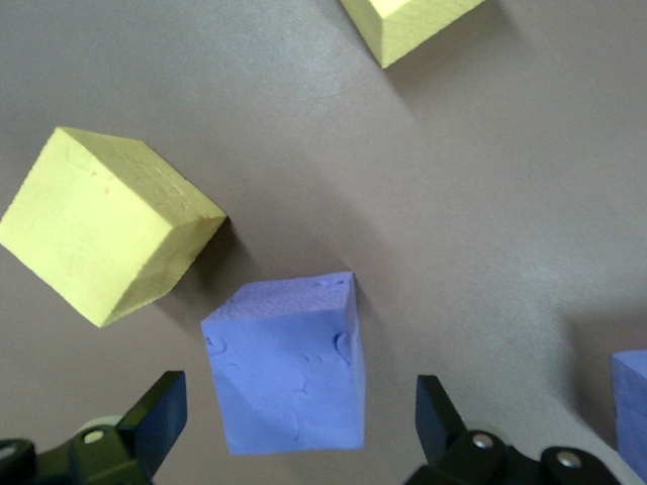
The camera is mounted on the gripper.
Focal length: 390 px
Operator: Trading the positions of the yellow block at <102, 219> and the purple block at <284, 346>, which of them, the yellow block at <102, 219> or the purple block at <284, 346>, moves to the left?
Robot: The purple block.
Operator: Cutting the print down the middle and keeping only the left piece, would you still have most of the yellow block at <102, 219>?
Robot: Yes.
